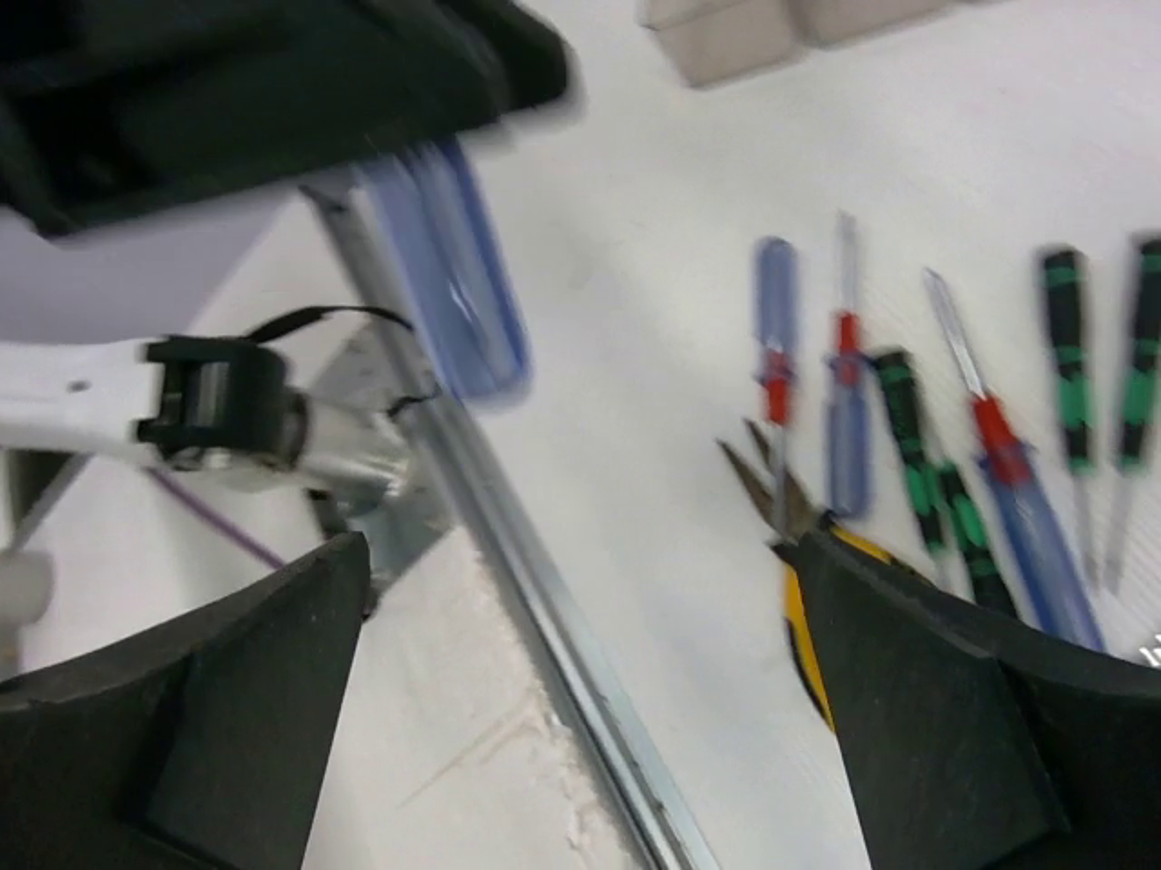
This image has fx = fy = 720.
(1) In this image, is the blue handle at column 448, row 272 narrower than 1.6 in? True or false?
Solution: true
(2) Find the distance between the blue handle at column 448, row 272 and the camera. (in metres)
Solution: 0.130 m, roughly.
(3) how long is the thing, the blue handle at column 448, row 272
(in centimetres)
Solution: Roughly 5.0 cm.
